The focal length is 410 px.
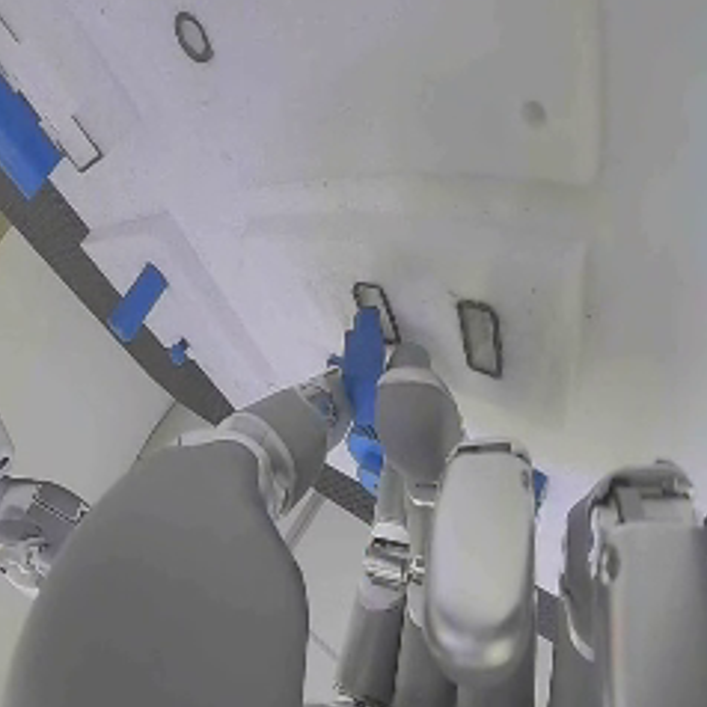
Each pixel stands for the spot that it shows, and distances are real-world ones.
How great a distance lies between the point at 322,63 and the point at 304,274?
0.233 ft

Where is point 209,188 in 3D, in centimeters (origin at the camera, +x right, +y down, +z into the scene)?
(-5.4, -5.3, 15.0)

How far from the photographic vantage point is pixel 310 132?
0.322ft

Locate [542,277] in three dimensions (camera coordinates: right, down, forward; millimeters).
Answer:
(43, -15, 88)

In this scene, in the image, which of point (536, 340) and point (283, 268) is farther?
point (283, 268)

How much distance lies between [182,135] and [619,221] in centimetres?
13.4

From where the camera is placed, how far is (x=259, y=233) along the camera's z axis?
0.145 meters

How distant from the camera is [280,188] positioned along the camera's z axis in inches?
5.11

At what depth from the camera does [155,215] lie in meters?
0.195

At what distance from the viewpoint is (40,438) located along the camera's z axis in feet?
3.769

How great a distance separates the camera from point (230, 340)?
233 millimetres

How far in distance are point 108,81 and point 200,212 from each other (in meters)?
0.059

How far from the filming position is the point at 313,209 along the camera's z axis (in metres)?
0.127

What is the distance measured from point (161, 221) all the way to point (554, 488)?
0.206 metres

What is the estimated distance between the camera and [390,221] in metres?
0.108

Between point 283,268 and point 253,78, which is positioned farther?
point 283,268

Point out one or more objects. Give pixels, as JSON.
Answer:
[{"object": "small blue peg", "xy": [363, 390]}]

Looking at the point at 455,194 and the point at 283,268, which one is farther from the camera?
the point at 283,268
